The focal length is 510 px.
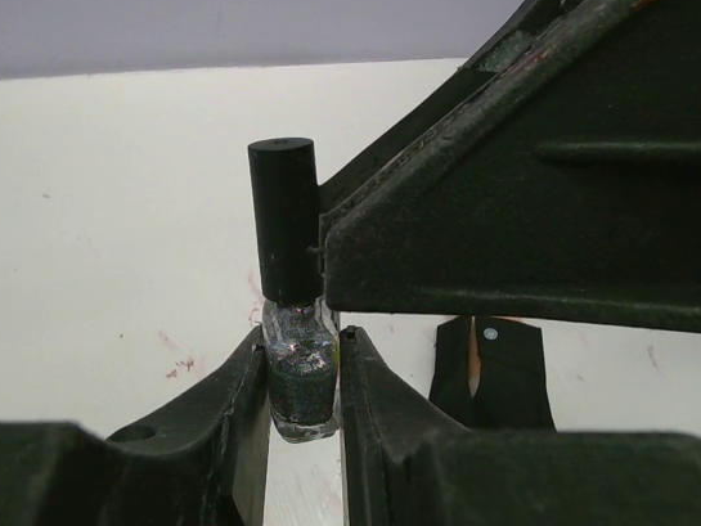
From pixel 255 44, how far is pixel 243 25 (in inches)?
1.32

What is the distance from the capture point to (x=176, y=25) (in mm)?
625

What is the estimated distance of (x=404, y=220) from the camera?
71mm

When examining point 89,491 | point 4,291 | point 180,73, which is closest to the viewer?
point 89,491

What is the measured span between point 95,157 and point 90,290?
175mm

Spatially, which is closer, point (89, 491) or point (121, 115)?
point (89, 491)

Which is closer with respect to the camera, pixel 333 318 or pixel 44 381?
pixel 333 318

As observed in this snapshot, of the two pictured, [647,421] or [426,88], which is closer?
[647,421]

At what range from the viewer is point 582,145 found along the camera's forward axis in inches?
2.68

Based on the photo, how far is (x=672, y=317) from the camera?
0.240 feet

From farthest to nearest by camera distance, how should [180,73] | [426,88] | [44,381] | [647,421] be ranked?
[426,88], [180,73], [647,421], [44,381]

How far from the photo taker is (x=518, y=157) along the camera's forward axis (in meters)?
0.069

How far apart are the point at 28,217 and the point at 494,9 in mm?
733

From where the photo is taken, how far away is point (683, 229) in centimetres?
7.2

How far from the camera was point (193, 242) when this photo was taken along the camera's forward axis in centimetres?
48.8

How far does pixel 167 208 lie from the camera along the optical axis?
0.507 m

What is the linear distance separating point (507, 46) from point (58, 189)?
0.502 m

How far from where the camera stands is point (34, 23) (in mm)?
558

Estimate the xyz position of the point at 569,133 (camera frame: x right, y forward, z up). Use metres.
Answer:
(0.029, 0.068, 0.017)

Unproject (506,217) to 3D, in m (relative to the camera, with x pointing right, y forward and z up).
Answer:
(0.022, 0.071, 0.006)

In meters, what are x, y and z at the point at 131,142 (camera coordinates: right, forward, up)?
(-0.245, 0.556, 0.135)

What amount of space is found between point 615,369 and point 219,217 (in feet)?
1.399

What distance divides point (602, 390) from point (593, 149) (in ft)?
1.591
